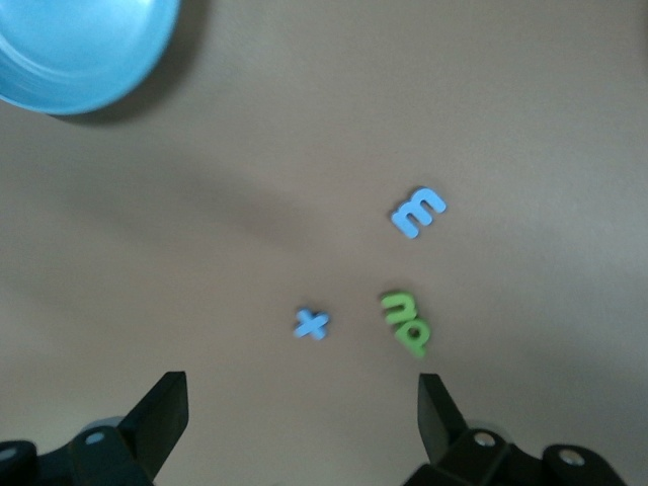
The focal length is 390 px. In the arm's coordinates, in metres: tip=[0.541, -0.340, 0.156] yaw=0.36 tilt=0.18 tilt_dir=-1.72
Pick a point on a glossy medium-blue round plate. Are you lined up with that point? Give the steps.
Glossy medium-blue round plate: pixel (73, 55)
Where the gripper would land: (331, 275)
Offset right in the image ~ -0.183 m
Offset up in the image ~ 0.173 m
Image right, in the arm's axes = (cos(yaw), sin(yaw)) = (cos(0.36), sin(0.36)) = (0.936, 0.352)
Image up, in the arm's axes = (-sin(yaw), cos(yaw)) = (-0.352, 0.936)
Move = offset right * image right + offset up * image up = -0.183 * (0.936, 0.352) + 0.173 * (-0.352, 0.936) = (-0.232, 0.098) m
Target = tip + move = (0.541, -0.340) + (-0.232, 0.098) = (0.309, -0.242) m
Distance to move = sqrt((-0.232)**2 + 0.098**2) = 0.252 m
Lined up (within 0.02 m)? 0.252 >= 0.02, so no
